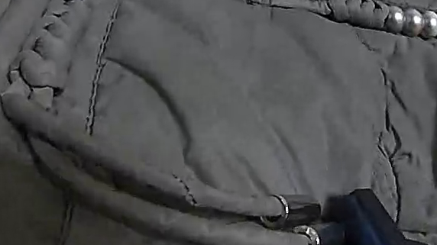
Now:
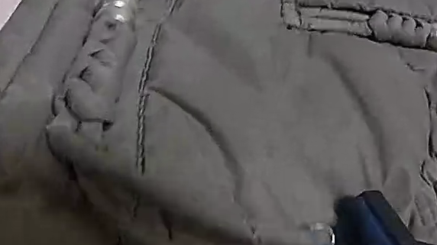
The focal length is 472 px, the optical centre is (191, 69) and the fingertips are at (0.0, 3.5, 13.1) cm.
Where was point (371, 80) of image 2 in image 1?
[329, 56]
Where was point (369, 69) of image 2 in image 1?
[327, 45]
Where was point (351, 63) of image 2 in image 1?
[310, 39]
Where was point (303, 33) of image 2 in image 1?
[264, 8]
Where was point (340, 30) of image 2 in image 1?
[300, 8]
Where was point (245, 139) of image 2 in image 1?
[198, 105]
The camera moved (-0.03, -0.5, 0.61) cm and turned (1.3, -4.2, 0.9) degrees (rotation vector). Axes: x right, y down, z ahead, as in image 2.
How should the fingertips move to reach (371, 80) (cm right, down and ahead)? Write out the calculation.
In image 1: (329, 56)
Lens distortion: too large to triangulate
Depth ~ 13.9 cm
Right of the camera ~ 5.6 cm
Down from the camera ~ 0.4 cm
Offset = (right, down, depth) - fingertips = (5.6, 0.4, 13.9) - (0.0, 3.5, 13.1) = (5.6, -3.1, 0.8) cm
If I closed now, would that point be between the fingertips? no
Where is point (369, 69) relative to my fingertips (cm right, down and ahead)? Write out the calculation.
In image 1: (327, 45)
Lens distortion: noticeable, but triangulation still works here
With the camera's turn undone = (327, 45) rotated by (-1.3, 4.2, -0.9) degrees = (365, 53)
Parallax in y = 53 - 69 = -16 px
Pixels from centre = 53 - 69 = -16 px
Depth = (focal length * move down - pixels from centre * move ahead) / parallax = (472 * (-0.5) - (-16) * 0.61) / (-16) = (-236 - (-9.76)) / (-16) = -226.24 / (-16) = 14.1 cm
Right of the camera ~ 5.6 cm
Down from the camera ~ 0.0 cm
Offset = (right, down, depth) - fingertips = (5.6, 0.0, 14.1) - (0.0, 3.5, 13.1) = (5.6, -3.5, 1.0) cm
If I closed now, would that point be between the fingertips? no
